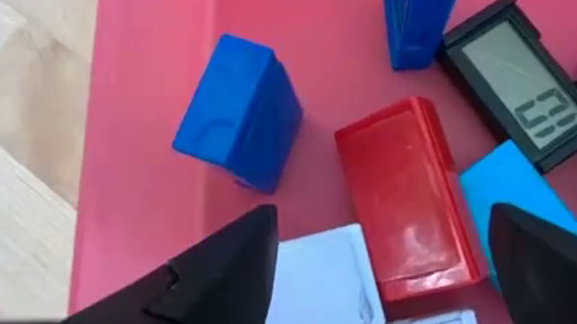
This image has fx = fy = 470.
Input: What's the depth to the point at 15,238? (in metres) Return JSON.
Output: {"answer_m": 0.196}
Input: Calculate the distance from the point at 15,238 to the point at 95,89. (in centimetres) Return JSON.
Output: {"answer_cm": 6.6}
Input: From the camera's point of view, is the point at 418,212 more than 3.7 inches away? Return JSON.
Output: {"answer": true}
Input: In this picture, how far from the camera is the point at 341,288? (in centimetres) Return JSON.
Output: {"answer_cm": 15.2}
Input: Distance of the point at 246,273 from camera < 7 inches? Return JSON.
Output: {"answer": true}
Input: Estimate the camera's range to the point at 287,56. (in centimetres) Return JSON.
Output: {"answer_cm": 19.2}
